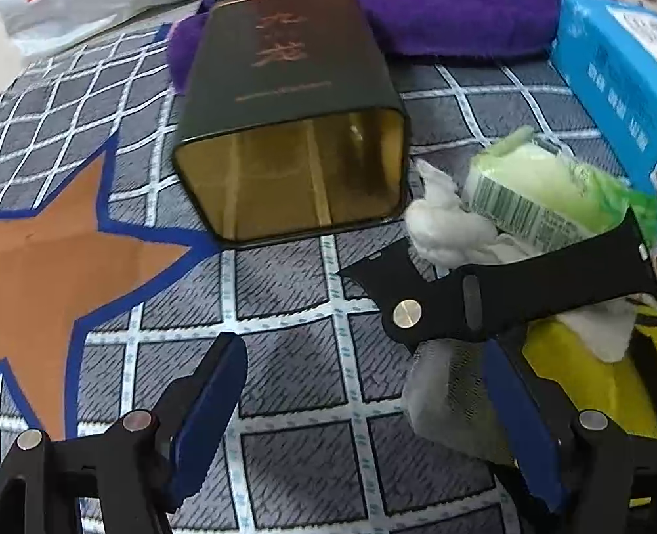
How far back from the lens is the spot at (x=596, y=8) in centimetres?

15.8 cm

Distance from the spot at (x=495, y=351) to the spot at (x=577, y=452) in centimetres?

4.3 cm

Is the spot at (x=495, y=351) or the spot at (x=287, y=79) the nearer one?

the spot at (x=495, y=351)

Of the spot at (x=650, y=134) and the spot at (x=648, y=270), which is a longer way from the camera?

the spot at (x=650, y=134)

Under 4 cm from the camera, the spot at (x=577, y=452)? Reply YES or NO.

NO

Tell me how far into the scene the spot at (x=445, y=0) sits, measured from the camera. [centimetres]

26.1 cm

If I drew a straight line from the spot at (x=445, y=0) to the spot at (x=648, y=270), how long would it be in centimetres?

27.3 cm

